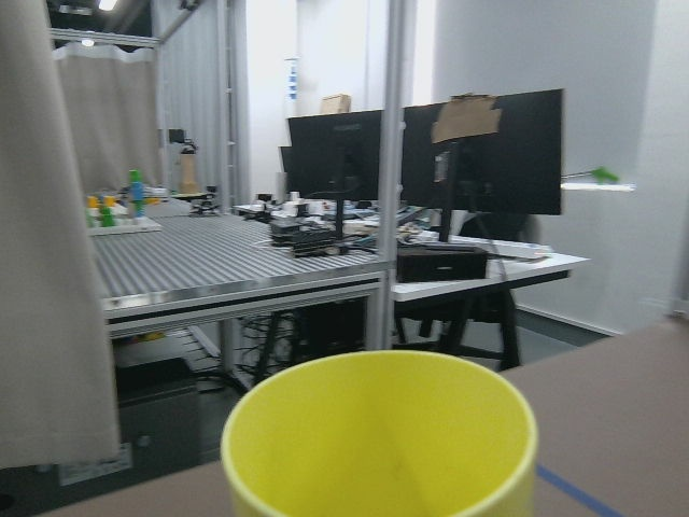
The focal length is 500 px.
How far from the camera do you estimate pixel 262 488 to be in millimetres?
129

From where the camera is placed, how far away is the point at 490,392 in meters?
0.132

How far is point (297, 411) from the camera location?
139mm

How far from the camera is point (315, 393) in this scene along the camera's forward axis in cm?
14.2

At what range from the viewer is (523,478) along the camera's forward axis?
0.101 m

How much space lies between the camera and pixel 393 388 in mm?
146

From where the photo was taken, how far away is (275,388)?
135mm
